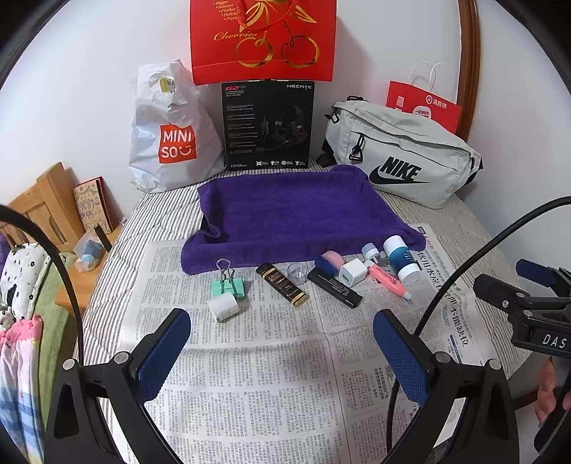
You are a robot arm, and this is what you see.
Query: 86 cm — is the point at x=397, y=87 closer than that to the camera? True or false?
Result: true
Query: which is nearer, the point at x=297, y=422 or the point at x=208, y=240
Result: point at x=297, y=422
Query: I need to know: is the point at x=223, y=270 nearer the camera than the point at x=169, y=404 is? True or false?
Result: false
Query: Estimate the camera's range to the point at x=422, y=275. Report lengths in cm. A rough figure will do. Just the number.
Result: 30
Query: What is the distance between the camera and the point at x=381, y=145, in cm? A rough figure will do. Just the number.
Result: 41
